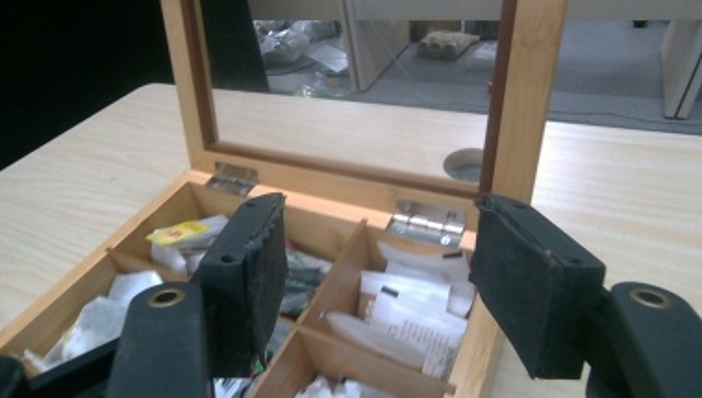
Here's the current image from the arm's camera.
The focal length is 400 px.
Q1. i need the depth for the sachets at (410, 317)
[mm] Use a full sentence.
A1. Seen from the camera, the sachets at (410, 317) lies at a depth of 204 mm.

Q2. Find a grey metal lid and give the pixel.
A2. I can't answer that: there isn't a grey metal lid in the photo.

